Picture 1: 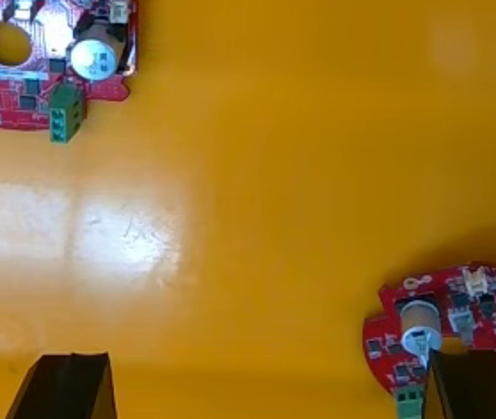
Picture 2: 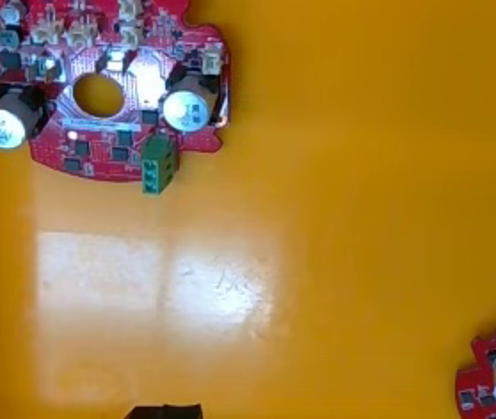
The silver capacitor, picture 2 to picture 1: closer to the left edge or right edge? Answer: left edge
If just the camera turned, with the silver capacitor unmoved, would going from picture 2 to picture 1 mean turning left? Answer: no
